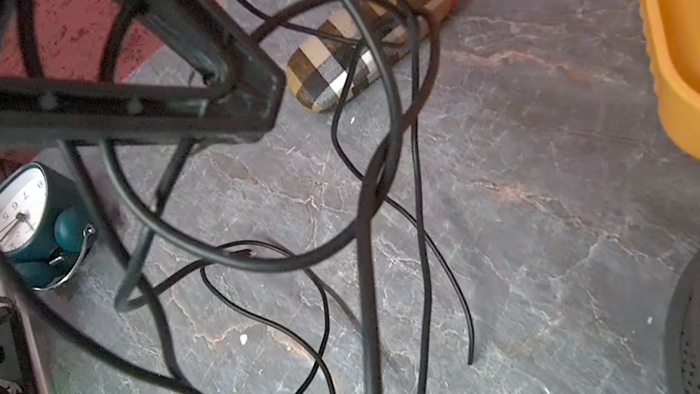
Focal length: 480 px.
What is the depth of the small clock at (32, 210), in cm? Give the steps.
Actual size ~ 10.2 cm
Endpoints: (6, 178), (77, 267)
Size in pixels = sqrt((77 - 6)**2 + (267 - 178)**2) = 114 px
Distance from the camera = focal length * actual size / size in pixels = 480 * 10.2 / 114 = 42.9 cm
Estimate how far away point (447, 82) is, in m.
0.39
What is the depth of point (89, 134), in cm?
9.7
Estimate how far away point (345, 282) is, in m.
0.34
